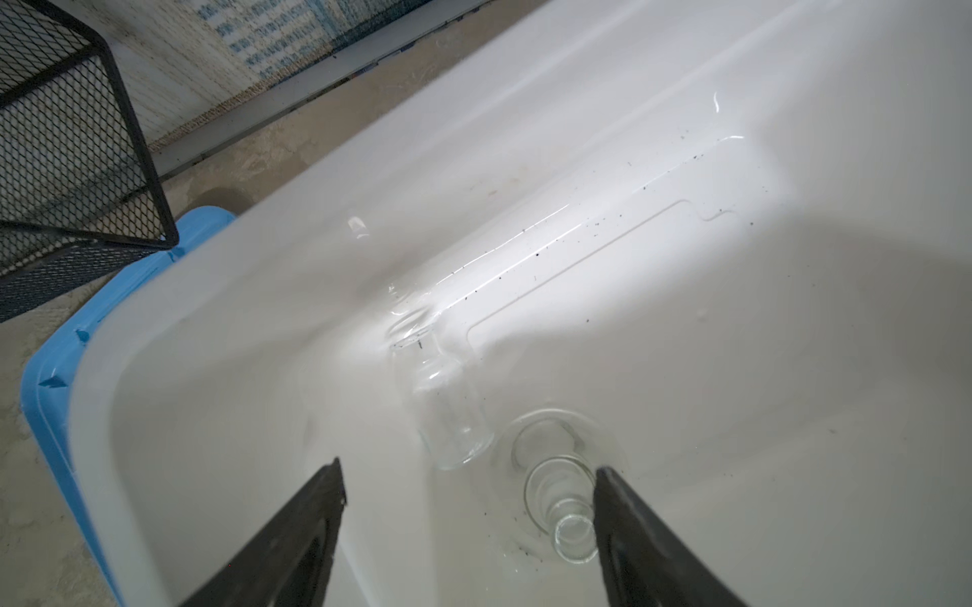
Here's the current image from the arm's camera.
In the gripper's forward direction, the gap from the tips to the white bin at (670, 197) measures 16.9 centimetres.
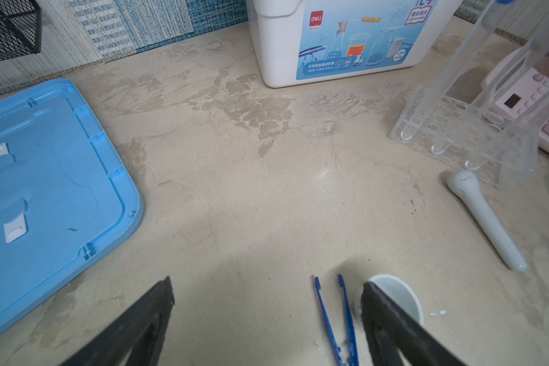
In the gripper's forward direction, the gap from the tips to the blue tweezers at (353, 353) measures 2.4 centimetres.
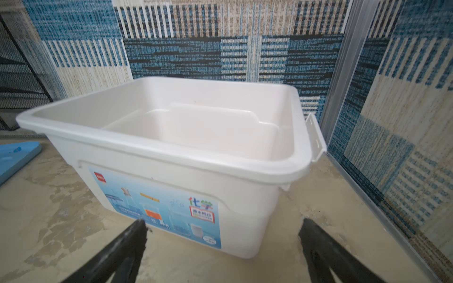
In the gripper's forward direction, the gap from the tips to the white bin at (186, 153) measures 4.1 centimetres.
